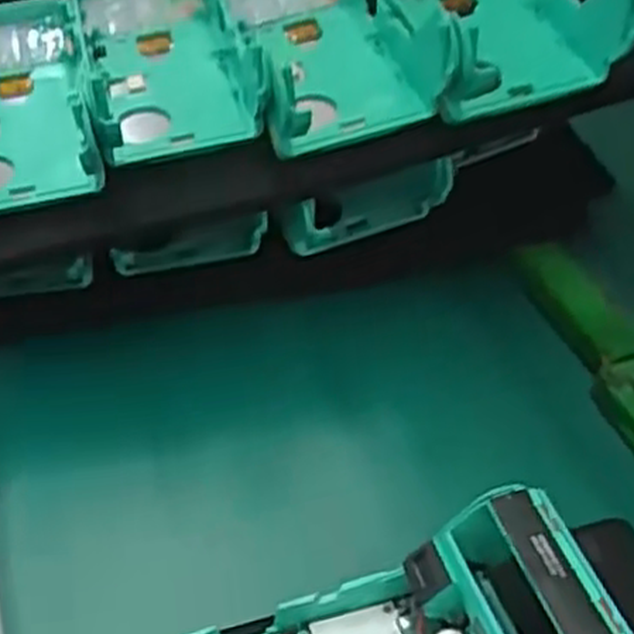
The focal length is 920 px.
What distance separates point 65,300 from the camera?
47.3 centimetres

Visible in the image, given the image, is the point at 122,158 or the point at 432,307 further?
the point at 432,307

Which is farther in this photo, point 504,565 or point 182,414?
point 182,414

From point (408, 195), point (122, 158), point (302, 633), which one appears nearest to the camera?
point (302, 633)

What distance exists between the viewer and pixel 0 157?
0.433 metres

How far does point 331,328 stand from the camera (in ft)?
1.701

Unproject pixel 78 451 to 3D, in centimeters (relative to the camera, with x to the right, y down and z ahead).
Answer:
(-13.0, 7.3, 49.4)

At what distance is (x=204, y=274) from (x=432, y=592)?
0.234 m

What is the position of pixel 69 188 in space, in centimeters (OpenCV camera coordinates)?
(-11.1, -5.8, 41.1)

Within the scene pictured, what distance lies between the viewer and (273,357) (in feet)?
1.693

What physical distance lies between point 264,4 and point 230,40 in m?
0.043

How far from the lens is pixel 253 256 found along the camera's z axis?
1.603 ft

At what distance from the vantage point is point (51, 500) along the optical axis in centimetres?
49.4

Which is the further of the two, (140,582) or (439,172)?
(140,582)

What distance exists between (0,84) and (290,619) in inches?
12.03

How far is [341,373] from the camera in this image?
0.523 m

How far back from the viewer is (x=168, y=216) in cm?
41.7

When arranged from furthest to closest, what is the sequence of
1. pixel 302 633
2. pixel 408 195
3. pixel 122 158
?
1. pixel 408 195
2. pixel 122 158
3. pixel 302 633

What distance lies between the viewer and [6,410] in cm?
46.8

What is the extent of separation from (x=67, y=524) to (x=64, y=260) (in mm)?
169

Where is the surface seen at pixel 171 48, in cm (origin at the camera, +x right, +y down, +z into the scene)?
(-7.8, -14.3, 49.5)

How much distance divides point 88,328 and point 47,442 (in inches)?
2.58

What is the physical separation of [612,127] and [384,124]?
389 millimetres
